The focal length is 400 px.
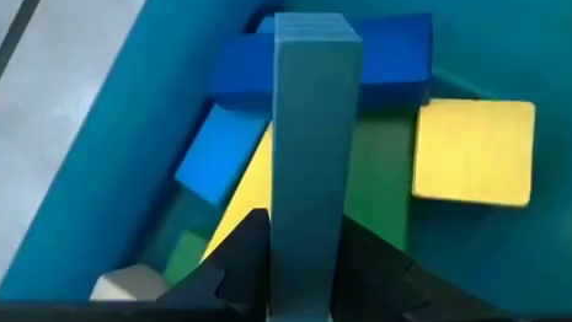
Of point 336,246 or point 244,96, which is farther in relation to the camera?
point 244,96

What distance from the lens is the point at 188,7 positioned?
124mm

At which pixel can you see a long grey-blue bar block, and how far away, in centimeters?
(315, 119), 6.4 centimeters

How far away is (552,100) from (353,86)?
92mm

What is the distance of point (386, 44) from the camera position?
0.115 m

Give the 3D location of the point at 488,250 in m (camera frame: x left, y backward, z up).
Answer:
(-0.070, -0.144, -0.031)

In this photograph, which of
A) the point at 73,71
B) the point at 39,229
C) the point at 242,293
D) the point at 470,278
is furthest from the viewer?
the point at 73,71

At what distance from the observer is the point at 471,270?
145mm

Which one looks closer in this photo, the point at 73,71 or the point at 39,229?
the point at 39,229

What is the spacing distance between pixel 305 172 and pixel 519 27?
0.076 meters

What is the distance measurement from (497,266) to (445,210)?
0.024m

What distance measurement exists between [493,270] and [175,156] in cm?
12.3

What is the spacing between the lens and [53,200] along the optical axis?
0.385ft

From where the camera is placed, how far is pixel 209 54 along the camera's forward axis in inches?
5.72

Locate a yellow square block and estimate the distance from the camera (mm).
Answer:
[475,153], 114 mm

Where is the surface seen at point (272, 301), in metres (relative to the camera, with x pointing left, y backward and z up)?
(0.003, -0.084, -0.030)

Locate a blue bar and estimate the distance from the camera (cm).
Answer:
(391, 52), 11.4 cm

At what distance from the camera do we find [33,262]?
0.122 meters

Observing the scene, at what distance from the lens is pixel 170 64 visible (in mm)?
130

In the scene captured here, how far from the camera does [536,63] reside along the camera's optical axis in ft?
0.379
